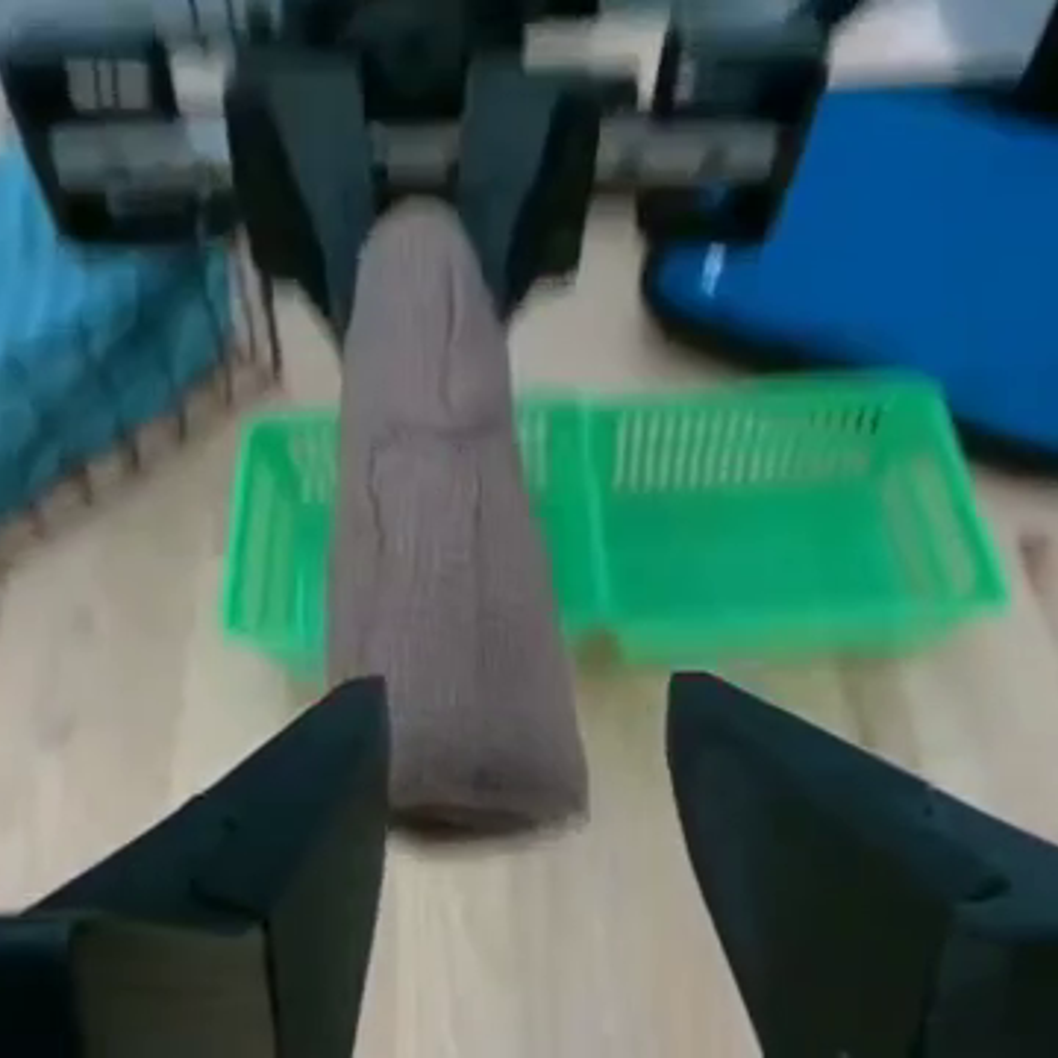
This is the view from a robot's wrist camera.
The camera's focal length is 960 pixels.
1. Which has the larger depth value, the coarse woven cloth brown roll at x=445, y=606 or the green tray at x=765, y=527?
the green tray
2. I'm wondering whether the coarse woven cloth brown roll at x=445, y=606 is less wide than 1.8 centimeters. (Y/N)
N
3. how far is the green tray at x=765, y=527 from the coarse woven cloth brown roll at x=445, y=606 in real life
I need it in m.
about 0.349 meters
